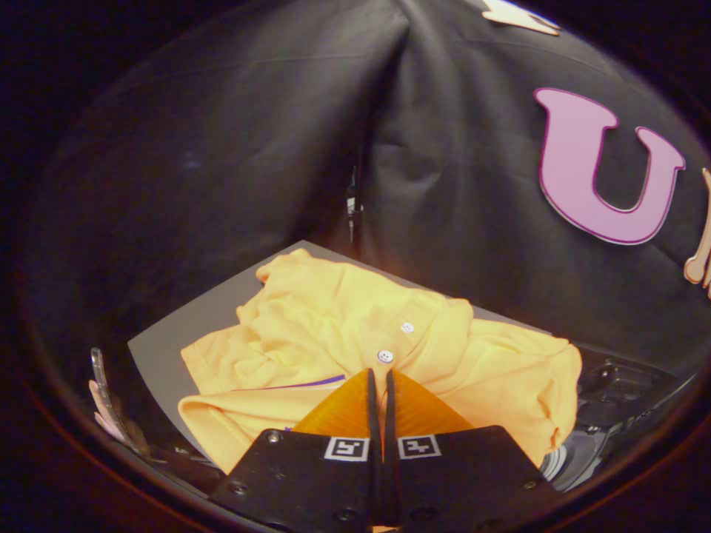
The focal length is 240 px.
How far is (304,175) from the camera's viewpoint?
0.37 m

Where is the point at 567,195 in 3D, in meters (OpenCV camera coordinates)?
(0.335, -0.141, 0.263)

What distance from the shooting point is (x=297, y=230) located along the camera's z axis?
42.0 cm

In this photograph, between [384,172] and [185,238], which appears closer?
[185,238]

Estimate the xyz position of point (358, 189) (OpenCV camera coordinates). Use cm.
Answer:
(0.3, -18.1, 47.3)

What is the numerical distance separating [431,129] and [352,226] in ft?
0.91

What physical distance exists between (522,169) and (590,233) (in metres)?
0.18

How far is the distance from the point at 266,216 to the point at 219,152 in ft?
0.48

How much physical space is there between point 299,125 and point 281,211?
6.48 inches

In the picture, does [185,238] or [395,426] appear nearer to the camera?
[395,426]

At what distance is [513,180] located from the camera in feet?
1.06

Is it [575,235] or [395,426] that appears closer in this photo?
[395,426]

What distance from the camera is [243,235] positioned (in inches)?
14.07

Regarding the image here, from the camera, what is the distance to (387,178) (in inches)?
17.59

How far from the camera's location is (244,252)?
0.37m

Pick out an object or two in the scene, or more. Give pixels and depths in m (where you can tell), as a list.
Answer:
- yellow polo shirt [319, 334]
- black cloth wall [238, 148]: 0.273 m
- grey board [159, 356]

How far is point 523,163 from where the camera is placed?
297mm

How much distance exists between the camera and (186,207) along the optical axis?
27.1cm
